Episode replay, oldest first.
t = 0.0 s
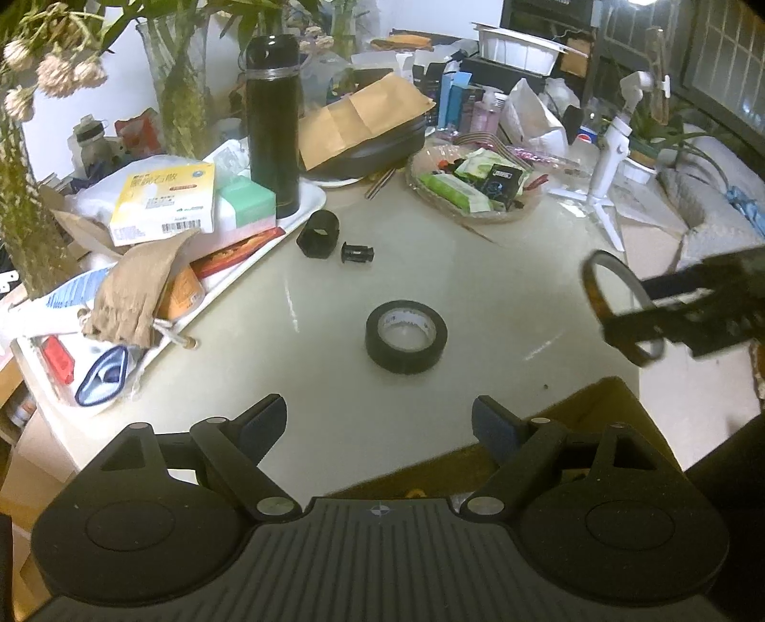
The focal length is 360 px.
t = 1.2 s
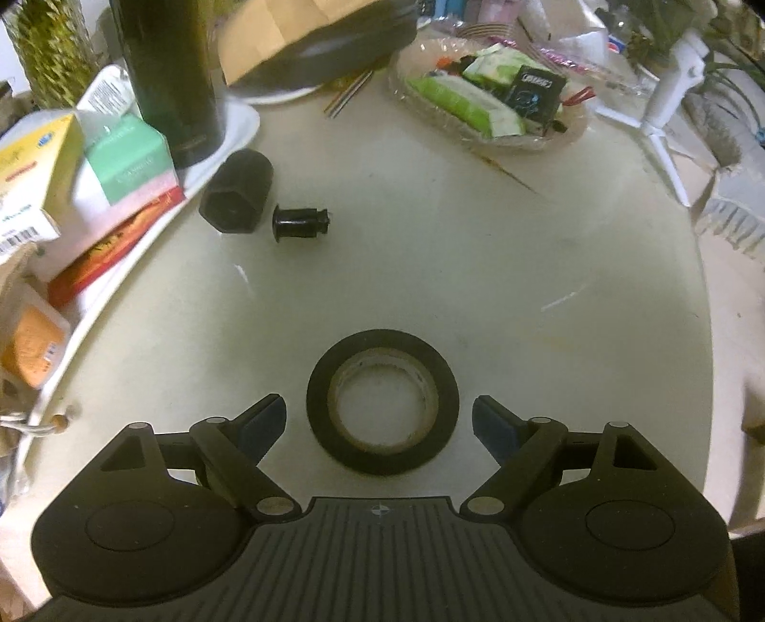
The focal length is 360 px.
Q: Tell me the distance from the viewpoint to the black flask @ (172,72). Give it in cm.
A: 18.0 centimetres
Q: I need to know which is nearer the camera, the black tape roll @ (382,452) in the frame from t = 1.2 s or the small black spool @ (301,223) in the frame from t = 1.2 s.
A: the black tape roll
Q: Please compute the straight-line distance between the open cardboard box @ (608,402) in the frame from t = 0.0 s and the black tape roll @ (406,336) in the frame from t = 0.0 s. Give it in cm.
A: 19.2 centimetres
